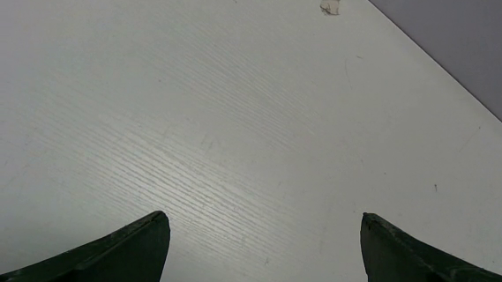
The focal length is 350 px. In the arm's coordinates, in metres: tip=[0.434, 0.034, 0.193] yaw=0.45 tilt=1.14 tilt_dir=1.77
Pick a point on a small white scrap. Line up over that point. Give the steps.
Small white scrap: pixel (330, 5)
Spot straight below the gripper: (175, 233)
Error right in the image ≈ 0.160 m
Error up in the image ≈ 0.274 m
Image right, in the arm's axes = (cos(yaw), sin(yaw)) = (cos(0.45), sin(0.45)) = (0.900, 0.435)
Image up, in the arm's axes = (-sin(yaw), cos(yaw)) = (-0.435, 0.900)
Move = error right * image right + error up * image up = 0.160 * (0.900, 0.435) + 0.274 * (-0.435, 0.900) = (0.025, 0.316) m
New position = tip + move = (0.434, 0.034) + (0.025, 0.316) = (0.459, 0.350) m
Distance to move = sqrt(0.025^2 + 0.316^2) = 0.317 m
Already lined up (within 0.02 m)? 0.317 >= 0.02, so no
